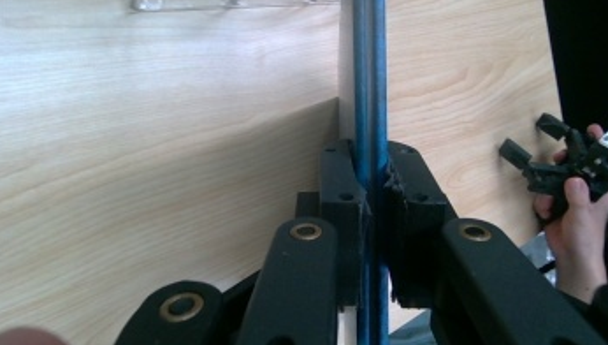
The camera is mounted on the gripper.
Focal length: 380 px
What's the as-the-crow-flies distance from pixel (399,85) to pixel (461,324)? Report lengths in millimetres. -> Approx. 374 mm
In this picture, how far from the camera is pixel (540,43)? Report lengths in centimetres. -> Approx. 54.3 cm
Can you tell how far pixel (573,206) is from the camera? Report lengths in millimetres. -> Approx. 438 mm
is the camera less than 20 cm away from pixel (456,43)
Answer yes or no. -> No
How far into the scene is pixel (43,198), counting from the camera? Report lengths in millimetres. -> Approx. 268 mm
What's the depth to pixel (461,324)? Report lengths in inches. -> Approx. 2.8 in
